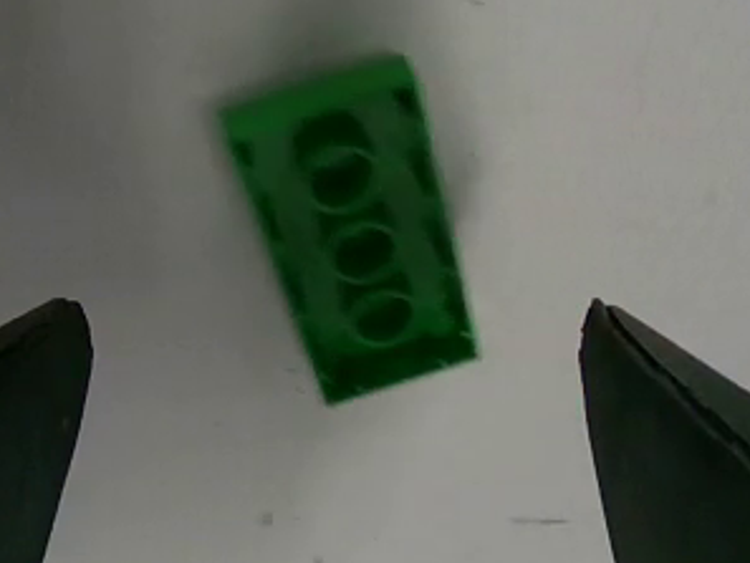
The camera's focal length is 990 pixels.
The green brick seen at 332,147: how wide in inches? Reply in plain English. About 1.2in across.
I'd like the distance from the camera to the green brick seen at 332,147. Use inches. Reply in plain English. Its depth is about 6.4in.
